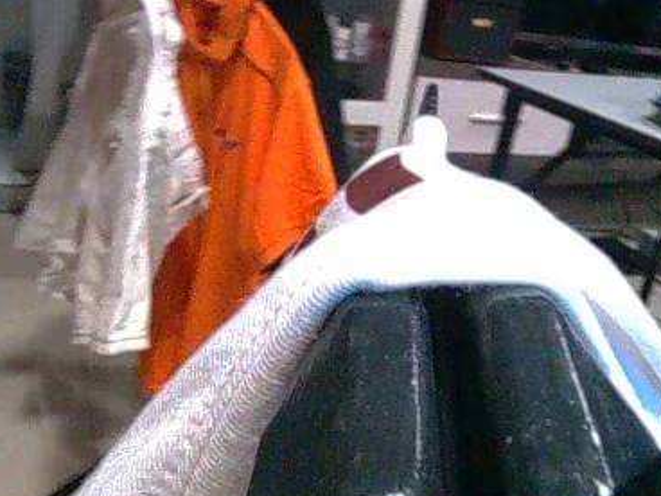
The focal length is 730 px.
depth reading for pixel column 394, row 257: 8.2 cm
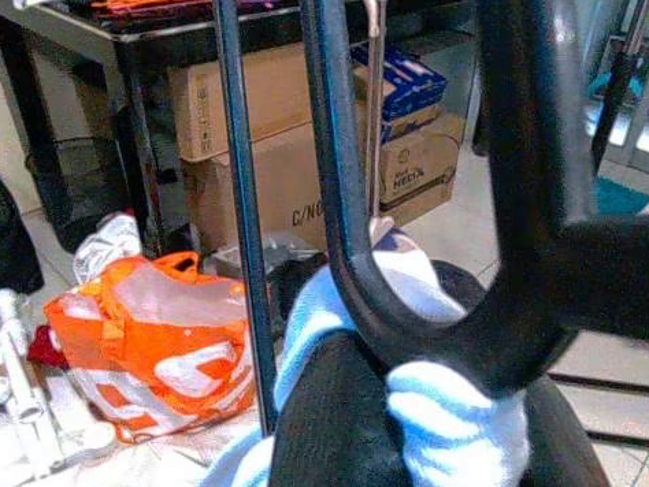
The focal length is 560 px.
depth reading for pixel column 333, row 106: 7.4 cm
